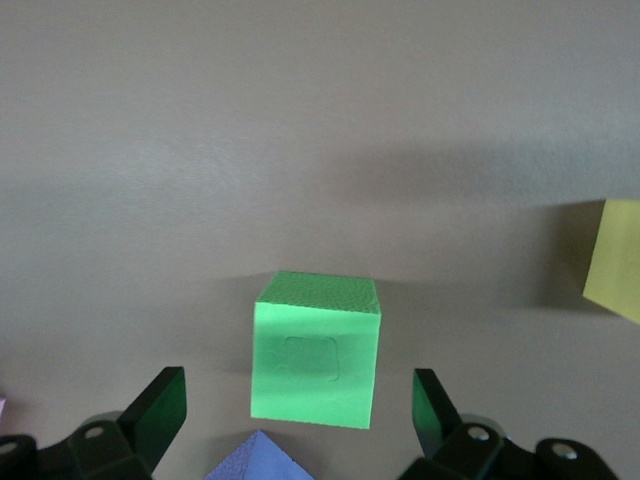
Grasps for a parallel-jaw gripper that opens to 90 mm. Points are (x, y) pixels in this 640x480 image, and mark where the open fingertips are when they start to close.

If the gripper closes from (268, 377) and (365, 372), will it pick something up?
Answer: No

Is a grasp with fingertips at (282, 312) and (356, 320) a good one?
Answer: No

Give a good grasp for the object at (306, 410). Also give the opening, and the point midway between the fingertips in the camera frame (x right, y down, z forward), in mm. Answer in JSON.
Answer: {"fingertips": [[245, 334], [391, 347]], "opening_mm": 83, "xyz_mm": [-3, 54, 219]}

